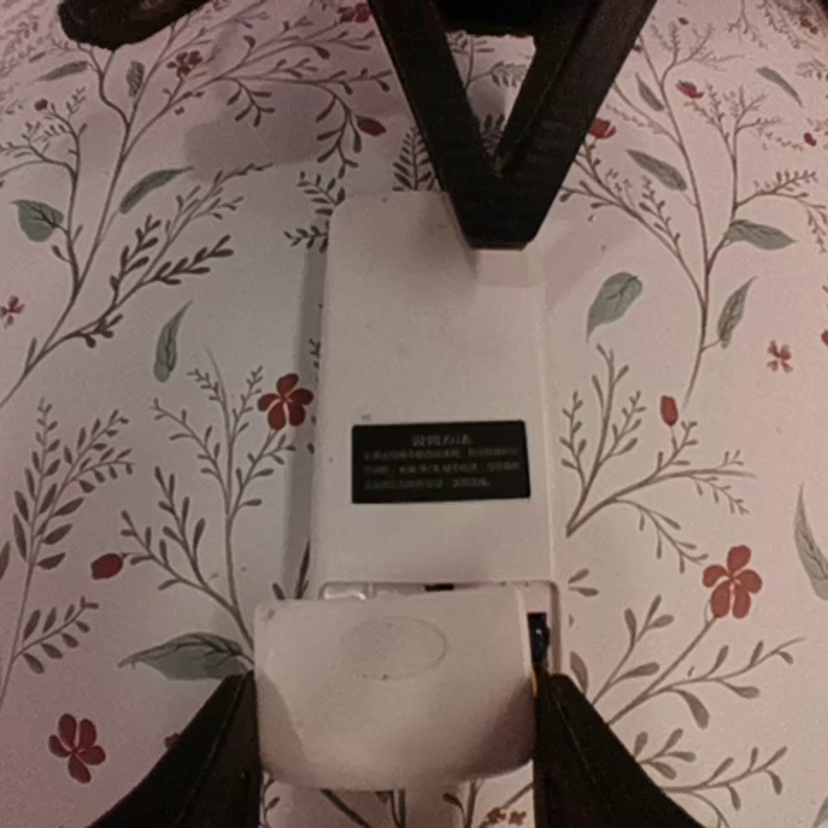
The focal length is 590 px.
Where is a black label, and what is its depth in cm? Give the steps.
Position in the image: (421, 461)
Edge pixels: (353, 464), (527, 459)
Size in the image = sqrt((527 - 353)^2 + (464 - 459)^2) = 174 px
Physical size: about 3.7 cm
Distance from the camera = focal length * physical size / size in the image = 590 * 3.7 / 174 = 12.5 cm
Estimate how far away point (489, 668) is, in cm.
9.2
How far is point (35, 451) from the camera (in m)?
0.14
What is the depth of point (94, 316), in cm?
15.9
